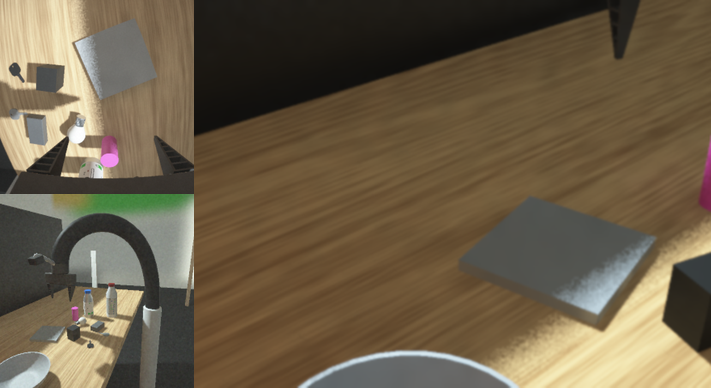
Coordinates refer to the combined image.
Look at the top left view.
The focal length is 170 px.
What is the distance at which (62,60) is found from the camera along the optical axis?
0.914ft

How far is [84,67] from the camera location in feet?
0.92

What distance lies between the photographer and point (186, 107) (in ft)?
0.94

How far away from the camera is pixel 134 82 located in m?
0.27

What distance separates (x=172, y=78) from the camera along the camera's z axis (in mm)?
273

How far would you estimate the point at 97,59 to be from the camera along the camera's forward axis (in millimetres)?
265

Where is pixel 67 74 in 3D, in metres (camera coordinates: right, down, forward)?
(-0.050, -0.038, 0.285)

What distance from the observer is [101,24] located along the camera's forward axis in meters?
0.26

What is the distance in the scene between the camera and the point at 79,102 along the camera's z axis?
29.7 cm

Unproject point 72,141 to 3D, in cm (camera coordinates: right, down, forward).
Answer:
(-4.3, 7.7, 28.5)

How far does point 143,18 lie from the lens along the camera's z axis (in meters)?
0.25

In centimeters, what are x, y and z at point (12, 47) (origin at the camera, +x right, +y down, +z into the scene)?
(-15.9, -9.1, 27.7)

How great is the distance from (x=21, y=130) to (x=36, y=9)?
0.24m
